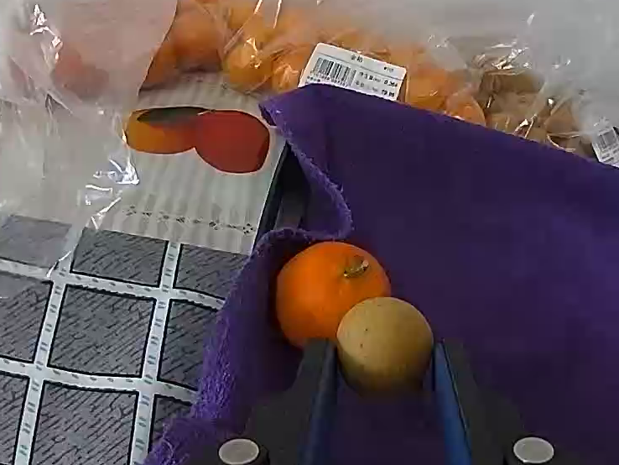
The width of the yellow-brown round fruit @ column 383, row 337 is 2.1 cm.
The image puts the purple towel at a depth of 25.0 cm.
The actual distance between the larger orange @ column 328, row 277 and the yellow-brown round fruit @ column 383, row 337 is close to 6.0 cm.
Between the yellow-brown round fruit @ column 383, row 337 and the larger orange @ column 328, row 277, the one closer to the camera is the yellow-brown round fruit.
